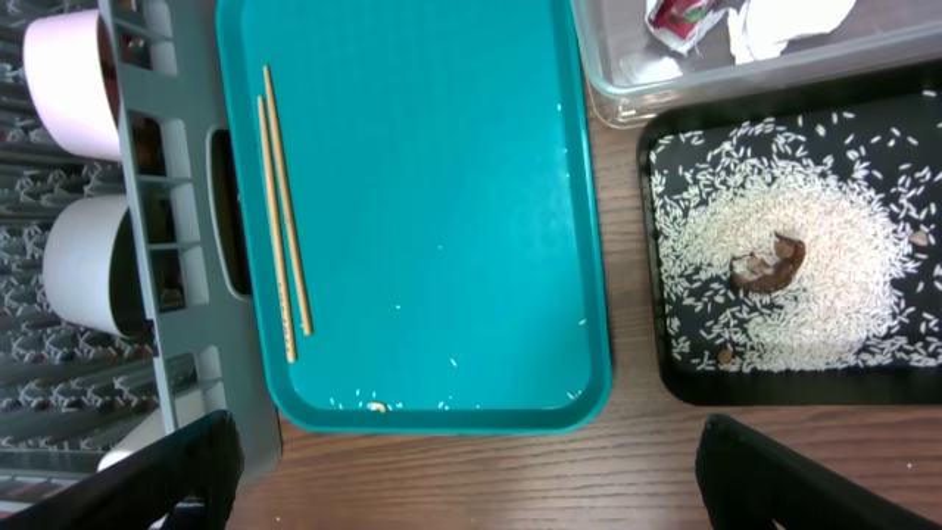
### For the next grasp on the black tray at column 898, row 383, shift left or shift right?
Right

### Forward gap along the gripper's pointing direction between gripper tips and the black tray (cm)?
About 16.6 centimeters

